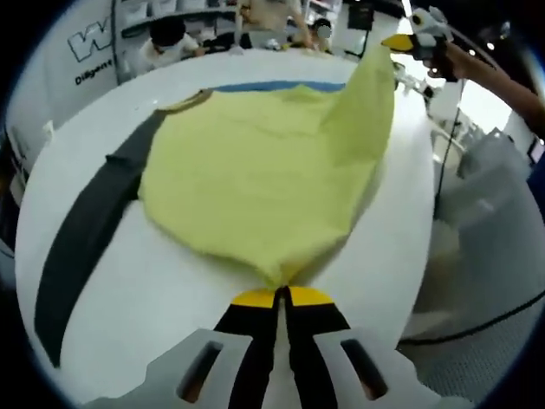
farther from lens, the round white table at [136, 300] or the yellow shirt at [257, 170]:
the yellow shirt
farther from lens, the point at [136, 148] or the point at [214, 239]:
the point at [136, 148]
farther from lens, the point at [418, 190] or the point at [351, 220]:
the point at [418, 190]
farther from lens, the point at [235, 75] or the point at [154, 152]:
the point at [235, 75]
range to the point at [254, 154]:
8.3 inches
